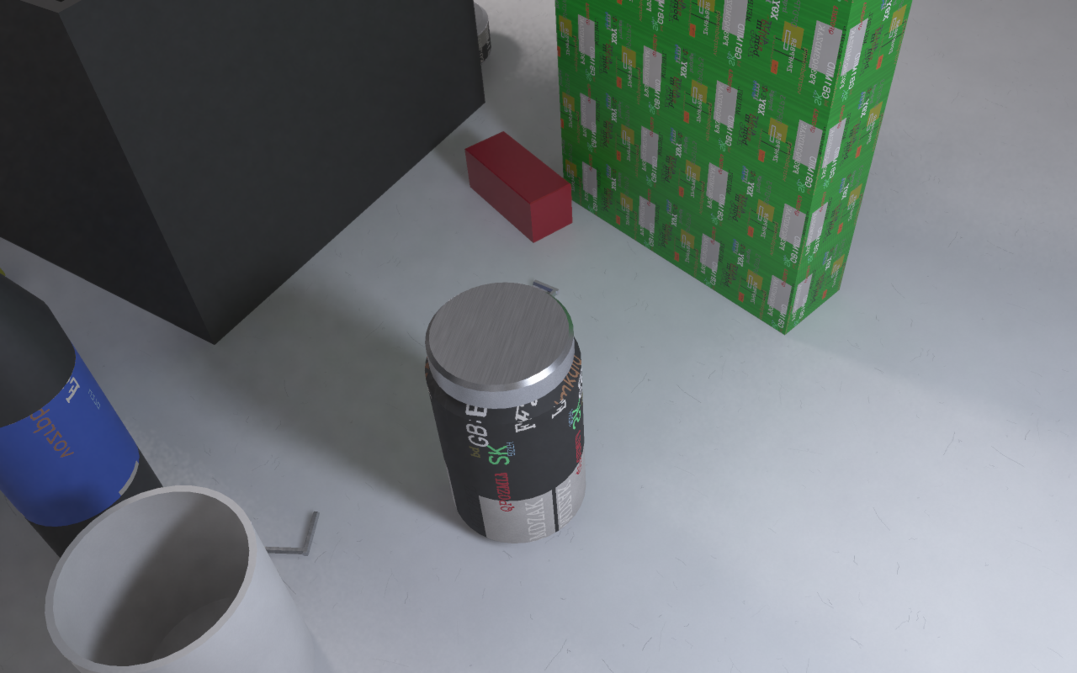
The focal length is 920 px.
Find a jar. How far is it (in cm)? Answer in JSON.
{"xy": [508, 410], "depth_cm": 38.5}
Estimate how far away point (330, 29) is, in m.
0.56
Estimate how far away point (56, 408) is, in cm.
39.7
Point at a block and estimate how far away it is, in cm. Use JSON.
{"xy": [519, 186], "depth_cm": 60.5}
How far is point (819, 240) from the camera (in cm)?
50.6
